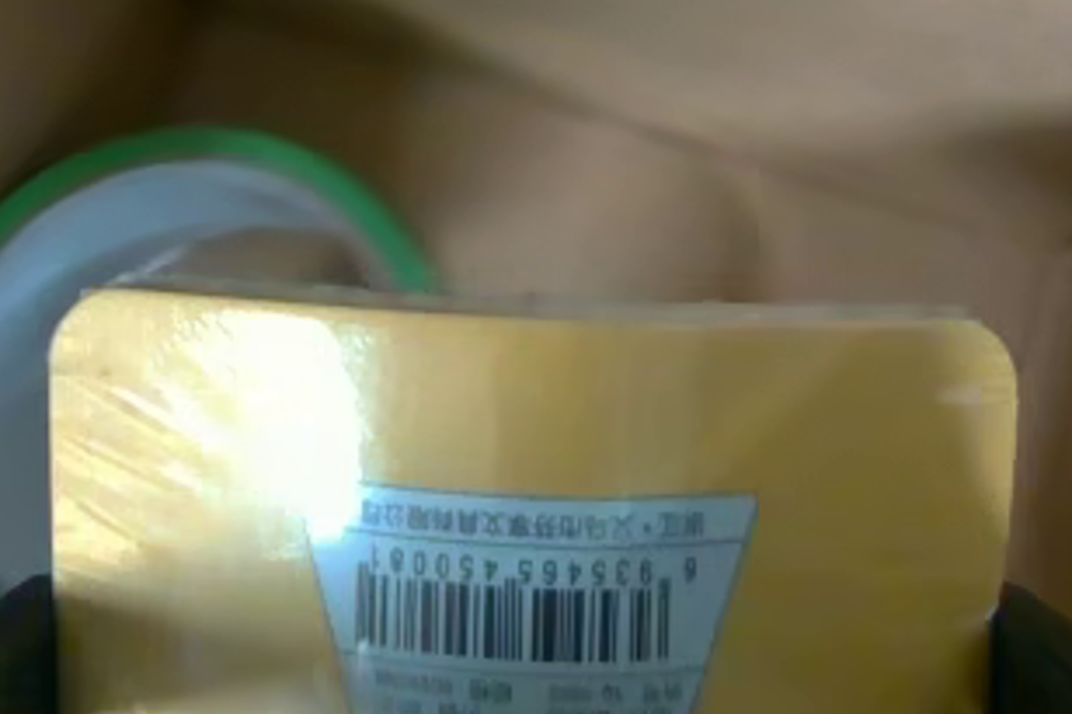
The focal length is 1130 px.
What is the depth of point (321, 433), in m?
0.076
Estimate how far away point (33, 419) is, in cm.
19.4
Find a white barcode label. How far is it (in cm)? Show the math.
Location: (523, 607)
Edges: (342, 665), (700, 676)
Span in the image = √((700 − 342)² + (676 − 665)²) = 358 px
Physical span ≈ 2.4 cm
Distance from the camera = focal length × physical span / span in the image = 1130 × 2.4 / 358 = 7.6 cm
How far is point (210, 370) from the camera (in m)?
0.078
